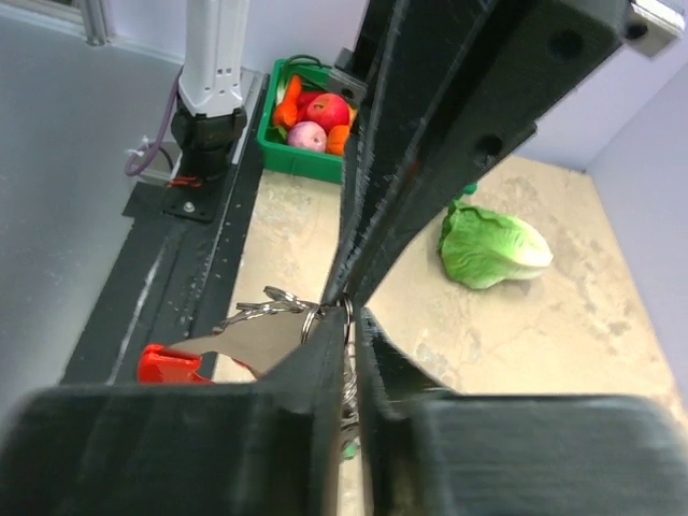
### Which one is closer up, the spot at pixel (353, 278) or the spot at pixel (416, 317)?
the spot at pixel (353, 278)

### How much distance separates the camera from the spot at pixel (598, 385)? Give it in inches.
24.8 inches

### Looking at this photo, what's the depth of the spot at pixel (212, 275)? Give it in inches.
22.2 inches

### Find the real distance, not the image one, between the spot at pixel (416, 317) and the spot at pixel (598, 385). Give it in inches.
11.7 inches

### Checking: how far is the spot at pixel (220, 92) from my camera right now? Give it in inches.
19.9 inches

### Need to know if the spot at pixel (444, 360) is further from the camera than the spot at pixel (410, 152).
yes

### Checking: how far is the spot at pixel (212, 275) from the spot at pixel (410, 152)? Give it in inches.
19.0 inches

